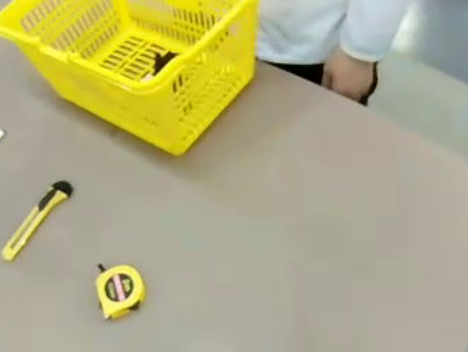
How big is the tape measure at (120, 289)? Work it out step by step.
Real size ≈ 6.4 cm
Endpoints: (120, 266), (120, 316)
Apparent size = 316 − 266 = 50 px
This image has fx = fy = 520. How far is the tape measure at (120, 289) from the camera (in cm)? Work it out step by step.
Depth = focal length × real size / apparent size = 520 × 6.4 / 50 = 66.6 cm
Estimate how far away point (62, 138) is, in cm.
81.2
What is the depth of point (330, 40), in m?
0.83
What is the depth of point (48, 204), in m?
0.74
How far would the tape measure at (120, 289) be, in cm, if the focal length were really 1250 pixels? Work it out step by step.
Depth = focal length × real size / apparent size = 1250 × 6.4 / 50 = 160.0 cm
